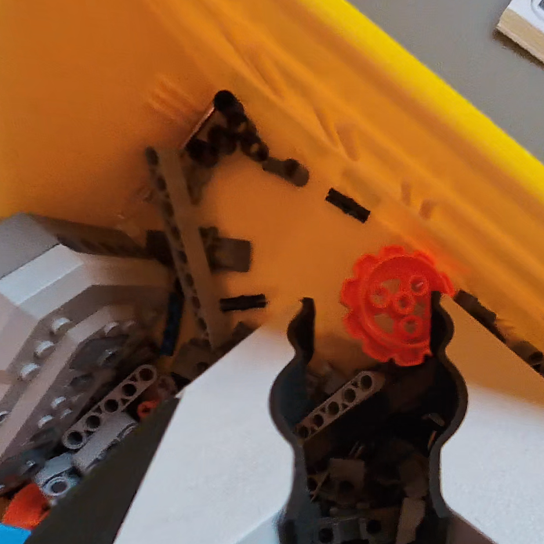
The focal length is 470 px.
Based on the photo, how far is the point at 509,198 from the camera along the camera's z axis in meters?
0.07

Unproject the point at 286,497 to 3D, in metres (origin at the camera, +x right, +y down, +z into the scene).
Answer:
(0.002, 0.035, 0.070)

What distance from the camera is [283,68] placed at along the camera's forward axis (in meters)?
0.10

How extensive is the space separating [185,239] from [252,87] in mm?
54

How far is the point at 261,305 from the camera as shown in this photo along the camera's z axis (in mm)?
175

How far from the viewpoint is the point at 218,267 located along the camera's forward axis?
18.1 centimetres

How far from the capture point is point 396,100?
7.4 cm

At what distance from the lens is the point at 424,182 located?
94mm

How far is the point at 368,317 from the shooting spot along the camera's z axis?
137 millimetres

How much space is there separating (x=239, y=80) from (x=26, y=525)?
0.547 ft

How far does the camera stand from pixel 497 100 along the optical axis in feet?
0.52

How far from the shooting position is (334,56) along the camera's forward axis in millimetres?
80

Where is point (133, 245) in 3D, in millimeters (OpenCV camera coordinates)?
(-44, -7, 174)

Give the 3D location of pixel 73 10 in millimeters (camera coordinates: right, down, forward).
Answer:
(-42, -58, 131)
